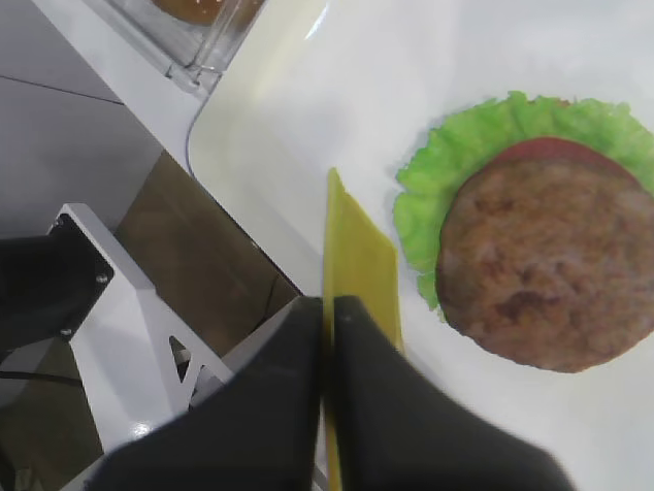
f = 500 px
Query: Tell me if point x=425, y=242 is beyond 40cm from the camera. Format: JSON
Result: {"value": false}
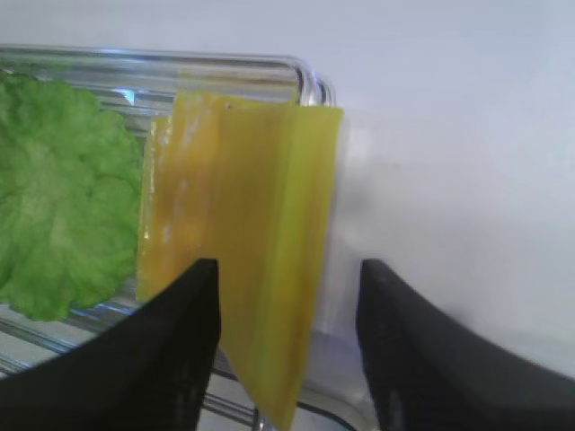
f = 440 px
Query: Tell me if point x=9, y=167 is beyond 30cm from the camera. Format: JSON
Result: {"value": false}
